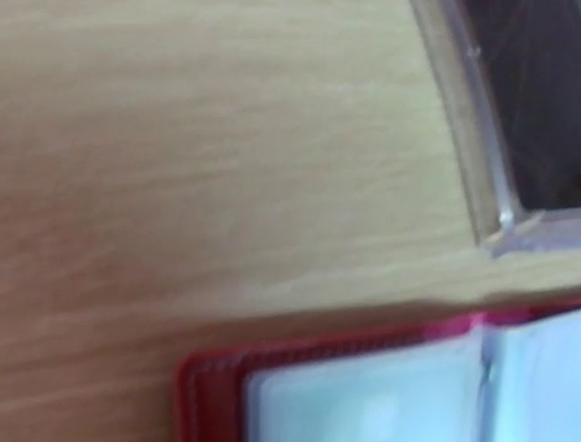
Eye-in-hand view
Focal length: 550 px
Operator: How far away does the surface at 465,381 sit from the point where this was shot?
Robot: About 12.7 cm
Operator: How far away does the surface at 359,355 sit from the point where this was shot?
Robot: About 11.6 cm
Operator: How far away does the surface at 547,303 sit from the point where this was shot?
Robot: About 15.0 cm
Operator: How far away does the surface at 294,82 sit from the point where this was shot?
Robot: About 11.6 cm
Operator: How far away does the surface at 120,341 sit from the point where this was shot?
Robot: About 10.2 cm
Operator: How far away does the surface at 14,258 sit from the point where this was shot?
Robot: About 9.4 cm
